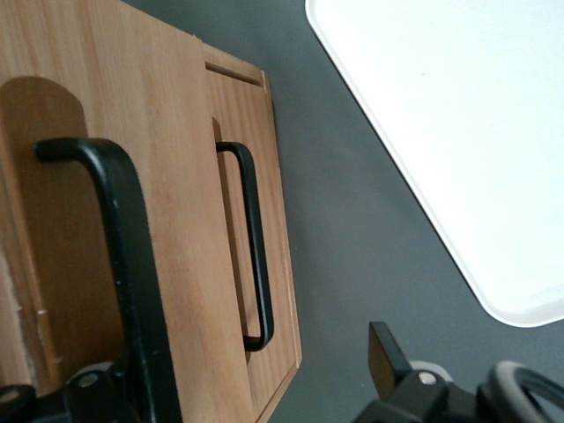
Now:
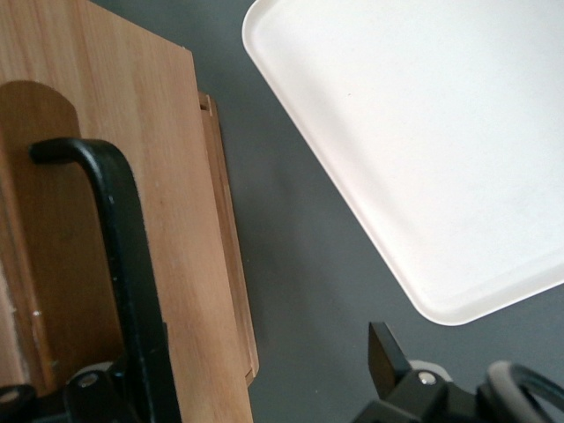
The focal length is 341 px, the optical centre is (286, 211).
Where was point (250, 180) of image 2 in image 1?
[305, 163]
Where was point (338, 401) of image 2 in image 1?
hidden
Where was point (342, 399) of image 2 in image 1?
hidden
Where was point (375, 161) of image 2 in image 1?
[450, 148]
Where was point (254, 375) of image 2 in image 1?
[297, 367]
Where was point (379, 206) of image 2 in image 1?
[450, 197]
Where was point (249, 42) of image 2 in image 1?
[313, 13]
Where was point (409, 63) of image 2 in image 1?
[499, 39]
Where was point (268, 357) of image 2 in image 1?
[313, 349]
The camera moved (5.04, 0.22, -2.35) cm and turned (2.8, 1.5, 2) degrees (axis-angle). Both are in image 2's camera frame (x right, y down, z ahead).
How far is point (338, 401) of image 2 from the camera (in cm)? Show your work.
Match in image 1: hidden, so can't triangulate
Estimated depth ≈ 39.9 cm
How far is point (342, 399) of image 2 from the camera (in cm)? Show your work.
Match in image 1: hidden, so can't triangulate
Estimated depth ≈ 39.7 cm
